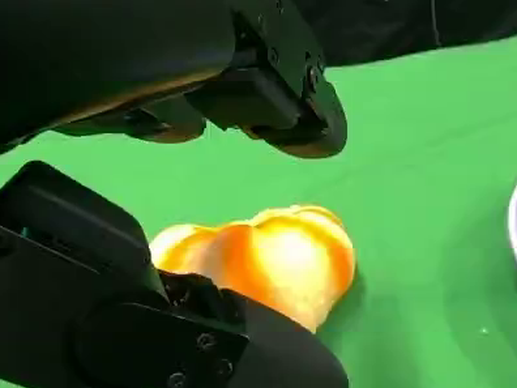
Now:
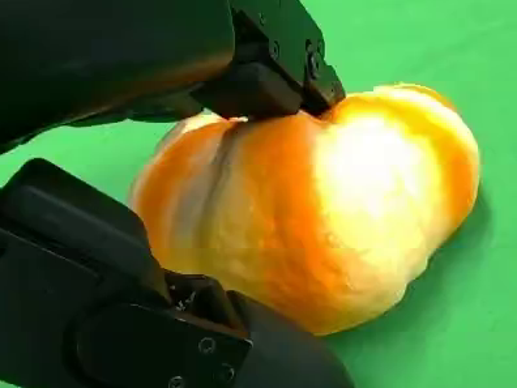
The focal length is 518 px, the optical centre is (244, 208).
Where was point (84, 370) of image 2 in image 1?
on the gripper
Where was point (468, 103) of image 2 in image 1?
[346, 217]
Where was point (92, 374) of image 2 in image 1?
on the gripper
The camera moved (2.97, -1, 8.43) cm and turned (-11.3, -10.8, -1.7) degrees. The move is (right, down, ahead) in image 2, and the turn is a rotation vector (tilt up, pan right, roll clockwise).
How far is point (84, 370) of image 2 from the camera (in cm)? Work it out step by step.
Same point in image 1: it moves with the camera, so can't triangulate
Depth by eye ≈ 8.3 cm
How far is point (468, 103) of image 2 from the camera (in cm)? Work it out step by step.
Same point in image 1: (346, 217)
Lens distortion: small
With the camera's turn undone = (346, 217) rotated by (11.3, 10.8, 1.7) degrees = (457, 116)
Disparity in y = 116 - 103 = 13 px
Pixels from centre = 116 - 208 = -92 px
Depth = (focal length * move down - pixels from centre * move ahead) / disparity = (518 * (-1) - (-92) * 8.43) / 13 = (-518 - (-775.56)) / 13 = 257.56 / 13 = 19.8 cm
